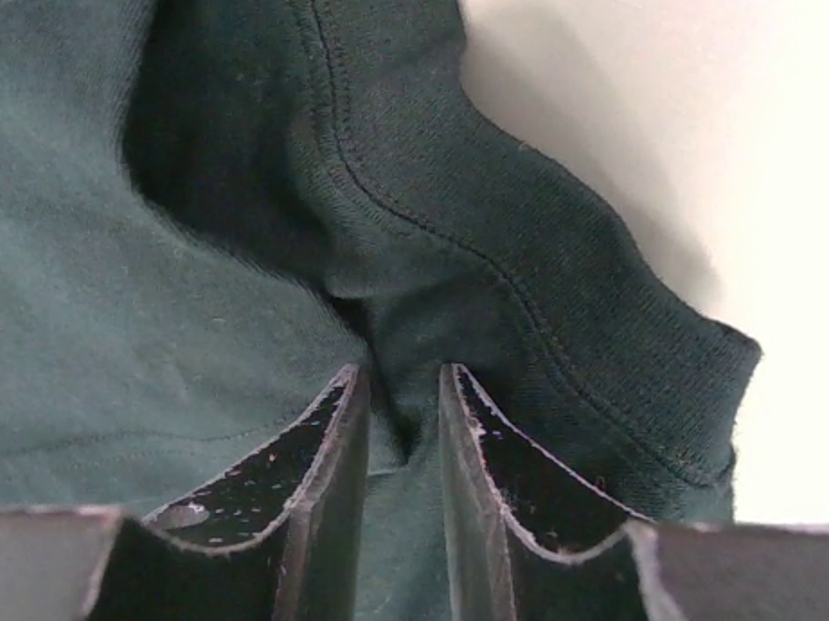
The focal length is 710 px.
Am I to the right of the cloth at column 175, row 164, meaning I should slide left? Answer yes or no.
yes
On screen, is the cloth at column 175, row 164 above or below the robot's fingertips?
above
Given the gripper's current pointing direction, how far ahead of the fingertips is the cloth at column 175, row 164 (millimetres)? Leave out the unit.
28
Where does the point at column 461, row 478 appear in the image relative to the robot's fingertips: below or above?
below
